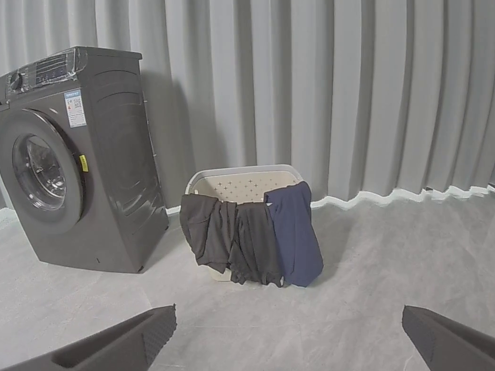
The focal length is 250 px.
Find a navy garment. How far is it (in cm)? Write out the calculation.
Pixel: (296, 235)
Edges: (276, 240), (314, 231)
Apparent size = √((314 − 276)² + (240 − 231)²) = 39 px
True size ≈ 11.9 cm
Distance = focal length × true size ÷ apparent size = 250 × 11.9 ÷ 39 = 76.3 cm
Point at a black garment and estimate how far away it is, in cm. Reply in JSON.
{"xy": [228, 235], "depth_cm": 72.2}
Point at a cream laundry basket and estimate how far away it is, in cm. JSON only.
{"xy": [242, 184], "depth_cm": 97.4}
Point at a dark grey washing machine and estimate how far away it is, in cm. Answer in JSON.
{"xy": [77, 153], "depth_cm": 65.1}
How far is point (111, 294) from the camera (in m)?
0.774
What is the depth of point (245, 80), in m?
1.109
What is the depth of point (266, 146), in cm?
124.4
